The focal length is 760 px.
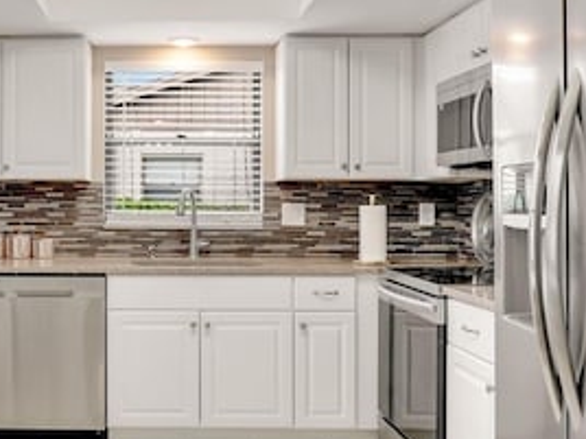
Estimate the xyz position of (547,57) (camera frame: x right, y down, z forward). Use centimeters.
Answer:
(53, -35, 178)

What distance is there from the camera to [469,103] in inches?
138

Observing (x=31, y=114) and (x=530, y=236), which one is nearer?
(x=530, y=236)

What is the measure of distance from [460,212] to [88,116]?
216cm

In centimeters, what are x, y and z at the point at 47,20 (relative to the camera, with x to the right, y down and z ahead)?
(-122, -99, 362)

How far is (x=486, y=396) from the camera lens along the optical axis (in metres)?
2.80

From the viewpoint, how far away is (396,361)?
359 centimetres

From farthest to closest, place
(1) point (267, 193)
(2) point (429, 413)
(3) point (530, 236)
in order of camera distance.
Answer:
(1) point (267, 193) > (2) point (429, 413) > (3) point (530, 236)

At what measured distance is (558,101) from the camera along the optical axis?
171cm

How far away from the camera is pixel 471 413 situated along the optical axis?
2928 mm

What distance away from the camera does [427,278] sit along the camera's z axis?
11.1 feet

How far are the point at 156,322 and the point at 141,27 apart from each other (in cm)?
150

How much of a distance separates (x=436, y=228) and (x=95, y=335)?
6.75 ft

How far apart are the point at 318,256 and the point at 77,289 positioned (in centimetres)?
147

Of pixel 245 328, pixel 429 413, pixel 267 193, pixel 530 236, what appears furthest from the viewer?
pixel 267 193

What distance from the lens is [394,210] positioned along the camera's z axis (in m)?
4.58

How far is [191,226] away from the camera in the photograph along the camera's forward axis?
4381 millimetres

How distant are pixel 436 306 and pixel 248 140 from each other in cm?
174

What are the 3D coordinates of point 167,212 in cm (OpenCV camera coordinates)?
(-74, -4, 443)

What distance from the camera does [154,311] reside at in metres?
3.75

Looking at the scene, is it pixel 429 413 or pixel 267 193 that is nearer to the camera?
pixel 429 413

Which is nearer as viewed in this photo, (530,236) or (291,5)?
(530,236)

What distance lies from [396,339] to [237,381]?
0.80 m
